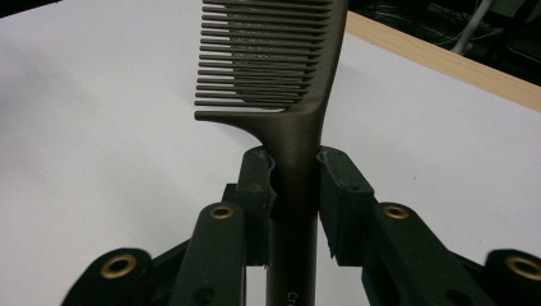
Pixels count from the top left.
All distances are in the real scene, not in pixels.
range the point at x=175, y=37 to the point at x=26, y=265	29.7 centimeters
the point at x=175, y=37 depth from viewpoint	37.0 centimeters
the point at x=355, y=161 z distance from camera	24.6 centimeters
